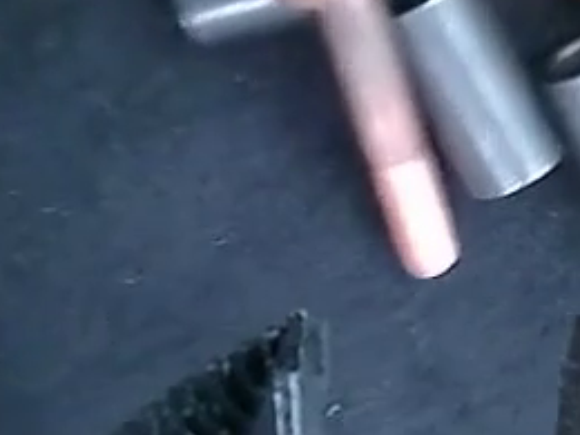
The bolt @ (375, 99) or the spot at pixel (302, 277), farther from camera? Answer in JSON.
Answer: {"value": "spot at pixel (302, 277)"}
The spot at pixel (61, 344) or the spot at pixel (416, 146), farther from camera? Answer in JSON.
Answer: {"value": "spot at pixel (61, 344)"}
Measure the bolt @ (375, 99) to the spot at pixel (302, 277), straight line. (in meters) Answer in JSON.
Answer: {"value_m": 0.045}
distance from camera to the spot at pixel (157, 366) in meters? Answer in JSON.
Answer: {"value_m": 0.213}
how far away is the spot at pixel (175, 337) from the camera in this shot
(in meters) Answer in JSON.
Answer: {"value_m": 0.208}
